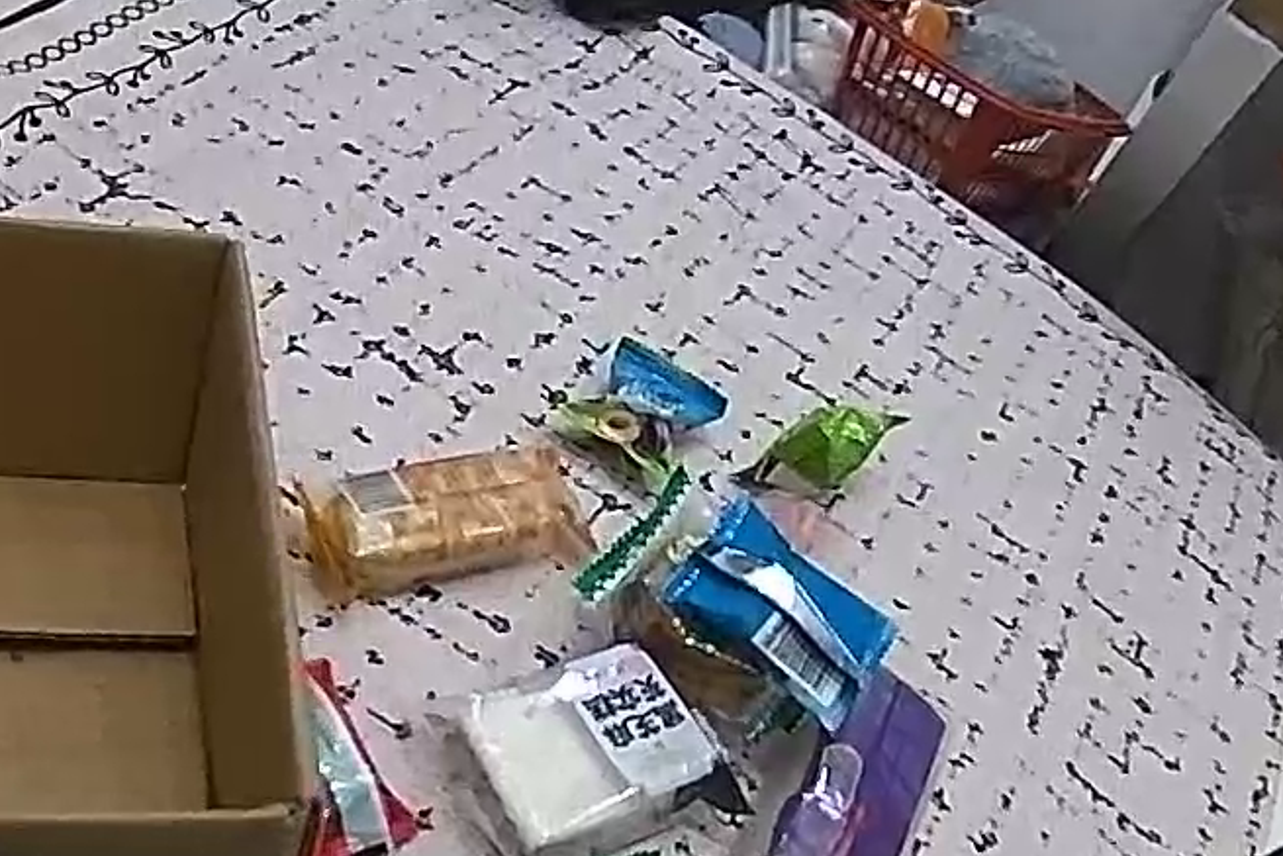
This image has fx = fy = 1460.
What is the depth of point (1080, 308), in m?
0.721
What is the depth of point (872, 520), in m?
0.546
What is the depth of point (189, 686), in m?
0.403
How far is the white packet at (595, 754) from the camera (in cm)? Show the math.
True size ~ 6.3 cm
Endpoints: (492, 794), (696, 716)
Size in pixels = sqrt((696 - 492)**2 + (794 - 716)**2) = 218 px
Distance = focal length * true size / size in pixels = 1460 * 6.3 / 218 = 42.2 cm
